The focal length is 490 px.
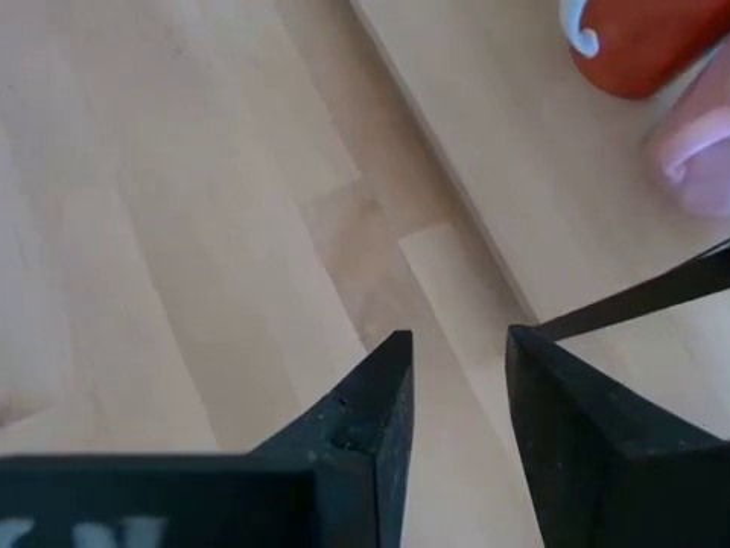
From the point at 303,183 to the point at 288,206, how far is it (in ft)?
0.060

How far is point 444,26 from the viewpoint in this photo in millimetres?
308

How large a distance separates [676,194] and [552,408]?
0.831 feet

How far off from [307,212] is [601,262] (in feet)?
0.584

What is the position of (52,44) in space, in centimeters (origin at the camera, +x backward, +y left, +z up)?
(-33.8, 20.2, 14.9)

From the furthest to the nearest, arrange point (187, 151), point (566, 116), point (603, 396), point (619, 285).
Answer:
point (187, 151) > point (566, 116) > point (619, 285) > point (603, 396)

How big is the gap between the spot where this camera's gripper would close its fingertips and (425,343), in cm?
18.7

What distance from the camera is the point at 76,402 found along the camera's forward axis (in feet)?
0.905

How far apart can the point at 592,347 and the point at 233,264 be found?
226 millimetres

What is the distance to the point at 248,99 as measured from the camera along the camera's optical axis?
33.4cm

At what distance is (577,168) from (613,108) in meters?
0.052

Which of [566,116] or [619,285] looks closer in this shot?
[619,285]

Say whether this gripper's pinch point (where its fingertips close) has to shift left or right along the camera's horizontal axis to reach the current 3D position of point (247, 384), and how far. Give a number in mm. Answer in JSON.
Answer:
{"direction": "left", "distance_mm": 86}

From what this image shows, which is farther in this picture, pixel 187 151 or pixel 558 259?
pixel 187 151

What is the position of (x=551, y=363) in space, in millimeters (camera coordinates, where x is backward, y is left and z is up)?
(-84, -33, -16)

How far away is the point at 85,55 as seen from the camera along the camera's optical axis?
0.337 meters

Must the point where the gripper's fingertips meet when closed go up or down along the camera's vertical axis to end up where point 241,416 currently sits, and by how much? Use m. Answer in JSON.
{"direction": "down", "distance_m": 0.059}

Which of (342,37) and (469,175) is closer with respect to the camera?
(469,175)

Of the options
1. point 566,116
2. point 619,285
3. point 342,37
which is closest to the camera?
point 619,285

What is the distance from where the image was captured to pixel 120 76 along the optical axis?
33.4 centimetres

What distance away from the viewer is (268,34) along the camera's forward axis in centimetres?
35.0

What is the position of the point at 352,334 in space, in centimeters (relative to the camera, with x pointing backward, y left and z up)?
(-29.3, 0.7, -3.6)

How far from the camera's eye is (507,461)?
27.5cm

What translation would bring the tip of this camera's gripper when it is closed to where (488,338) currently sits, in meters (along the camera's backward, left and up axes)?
(-0.188, -0.056, -0.021)

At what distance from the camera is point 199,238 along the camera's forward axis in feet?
1.001

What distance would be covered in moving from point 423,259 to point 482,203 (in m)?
0.054

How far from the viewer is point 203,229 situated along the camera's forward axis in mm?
307
